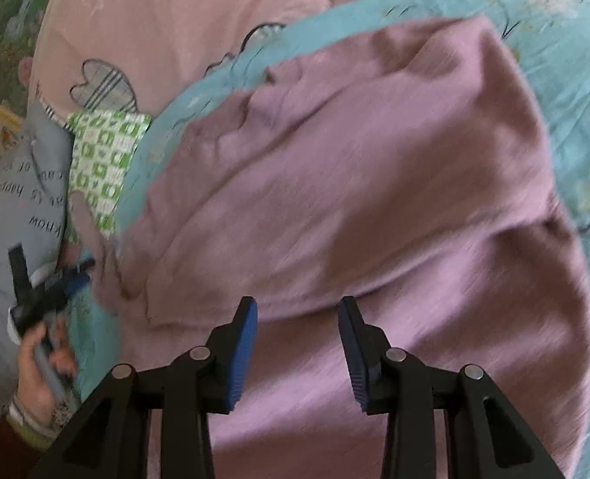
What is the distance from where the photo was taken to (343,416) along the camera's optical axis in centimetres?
14.3

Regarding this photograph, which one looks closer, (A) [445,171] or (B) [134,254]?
(A) [445,171]

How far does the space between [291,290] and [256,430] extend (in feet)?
0.38

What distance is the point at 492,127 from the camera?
121 millimetres

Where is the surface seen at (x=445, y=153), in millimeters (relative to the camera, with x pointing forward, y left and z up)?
(140, -92, 52)

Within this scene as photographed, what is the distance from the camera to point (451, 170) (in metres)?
0.13

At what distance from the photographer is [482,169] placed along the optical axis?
4.59 inches

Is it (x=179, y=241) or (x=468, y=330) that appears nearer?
(x=468, y=330)

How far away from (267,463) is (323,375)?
0.09 metres

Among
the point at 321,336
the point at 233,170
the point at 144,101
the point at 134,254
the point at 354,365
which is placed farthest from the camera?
the point at 144,101

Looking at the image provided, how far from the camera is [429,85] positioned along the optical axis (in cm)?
15.0

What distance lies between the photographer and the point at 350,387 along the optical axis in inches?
5.73

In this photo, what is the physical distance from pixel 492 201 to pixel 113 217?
2.052 feet

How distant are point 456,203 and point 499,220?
0.092ft

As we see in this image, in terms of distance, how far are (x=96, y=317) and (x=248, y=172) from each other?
36.7cm

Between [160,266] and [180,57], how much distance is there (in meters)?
0.32

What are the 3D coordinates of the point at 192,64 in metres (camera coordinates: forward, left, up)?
(0.343, 0.166, 0.283)

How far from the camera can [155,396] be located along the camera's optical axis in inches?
2.48

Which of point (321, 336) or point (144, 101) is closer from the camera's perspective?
point (321, 336)

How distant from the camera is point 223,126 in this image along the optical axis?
28.2 centimetres

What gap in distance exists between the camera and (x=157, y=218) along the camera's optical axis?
1.060 ft

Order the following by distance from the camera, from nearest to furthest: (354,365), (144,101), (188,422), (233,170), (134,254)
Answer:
(188,422), (354,365), (233,170), (134,254), (144,101)

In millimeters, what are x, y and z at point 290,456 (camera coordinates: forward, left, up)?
(144, 3, -153)
